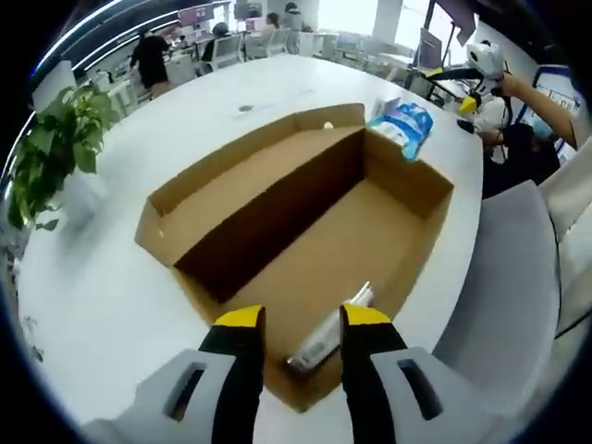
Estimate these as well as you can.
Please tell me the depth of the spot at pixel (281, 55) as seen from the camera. The spot at pixel (281, 55) sits about 0.867 metres away.
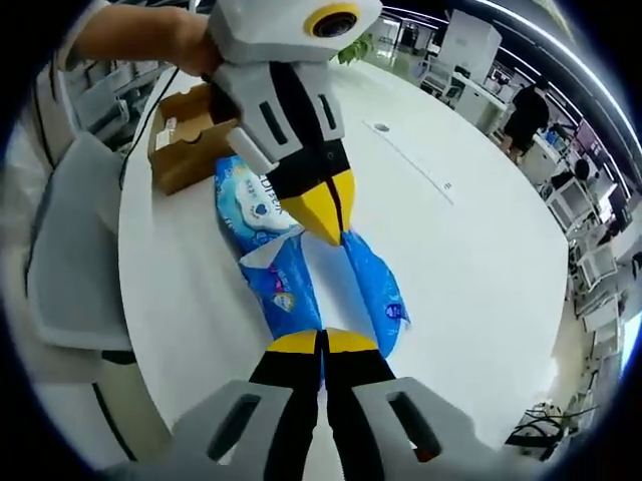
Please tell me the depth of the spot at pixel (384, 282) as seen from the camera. The spot at pixel (384, 282) sits about 0.151 metres away.
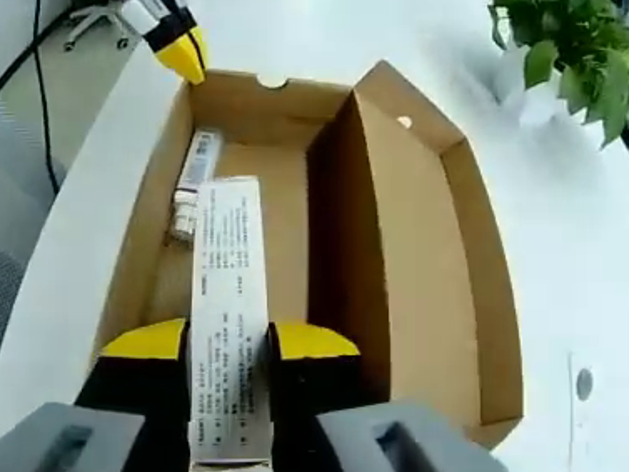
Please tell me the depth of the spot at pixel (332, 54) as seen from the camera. The spot at pixel (332, 54) sits about 0.488 metres away.
